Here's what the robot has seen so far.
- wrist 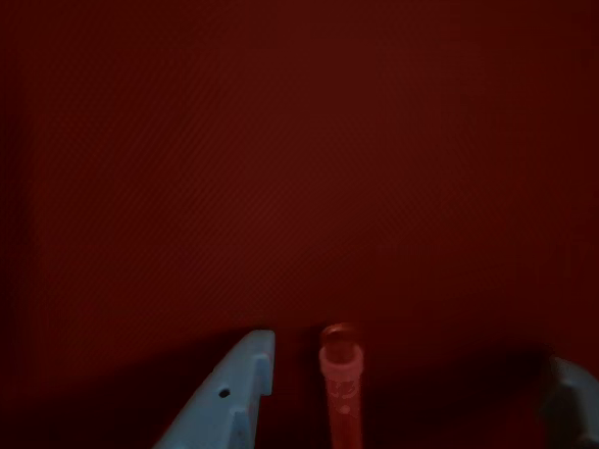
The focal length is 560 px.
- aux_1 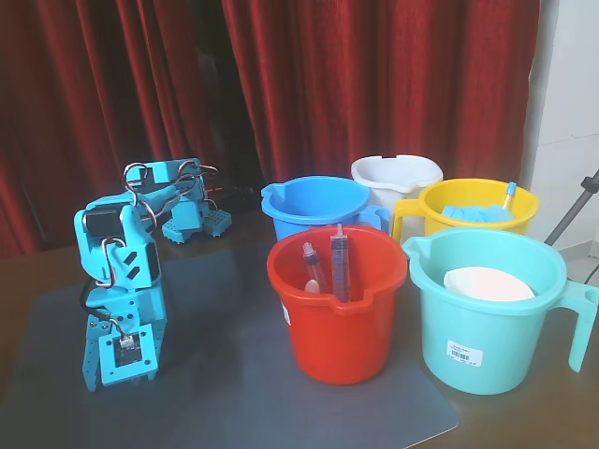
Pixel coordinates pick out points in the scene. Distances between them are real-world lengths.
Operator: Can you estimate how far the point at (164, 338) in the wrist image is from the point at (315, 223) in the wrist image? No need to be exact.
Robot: 2 inches
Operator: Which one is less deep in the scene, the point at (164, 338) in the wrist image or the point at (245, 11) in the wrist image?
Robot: The point at (245, 11) in the wrist image
